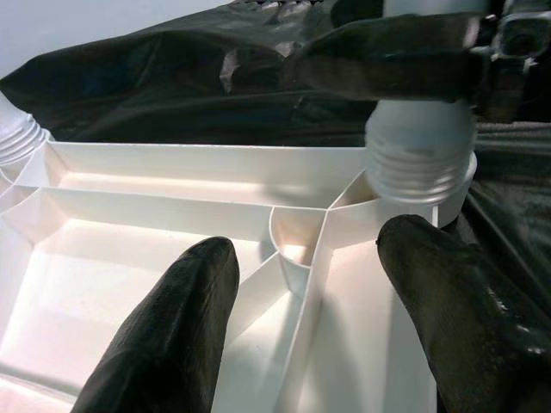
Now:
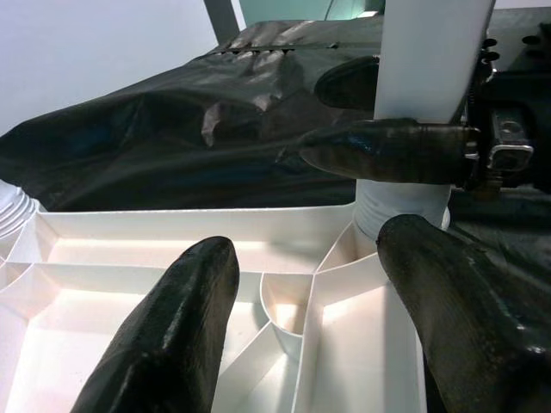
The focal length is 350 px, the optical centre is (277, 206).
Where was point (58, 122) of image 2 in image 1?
[74, 58]
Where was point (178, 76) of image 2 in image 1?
[199, 20]
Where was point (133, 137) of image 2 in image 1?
[149, 77]
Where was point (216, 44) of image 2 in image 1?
out of view
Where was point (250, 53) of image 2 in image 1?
[276, 4]
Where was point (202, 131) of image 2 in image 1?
[221, 75]
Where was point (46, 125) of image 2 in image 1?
[62, 60]
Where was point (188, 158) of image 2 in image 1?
[204, 101]
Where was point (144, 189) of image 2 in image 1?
[156, 128]
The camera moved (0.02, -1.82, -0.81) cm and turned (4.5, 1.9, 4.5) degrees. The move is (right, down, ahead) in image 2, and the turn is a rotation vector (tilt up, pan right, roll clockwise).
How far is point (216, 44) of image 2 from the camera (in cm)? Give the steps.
Match in image 1: out of view, so can't triangulate
Depth by eye ~ 64.8 cm
